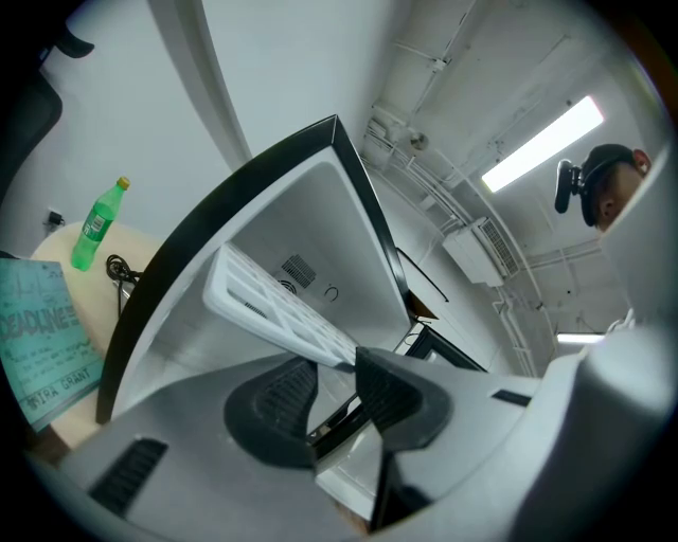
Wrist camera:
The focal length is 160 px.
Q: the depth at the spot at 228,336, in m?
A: 0.31 metres.
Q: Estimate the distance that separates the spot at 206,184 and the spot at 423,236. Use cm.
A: 262 centimetres.
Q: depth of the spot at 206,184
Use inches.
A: 37 inches.
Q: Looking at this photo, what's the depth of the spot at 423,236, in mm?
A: 2206 millimetres.
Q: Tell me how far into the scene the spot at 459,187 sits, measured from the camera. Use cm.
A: 167 centimetres.
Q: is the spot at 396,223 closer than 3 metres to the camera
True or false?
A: True.
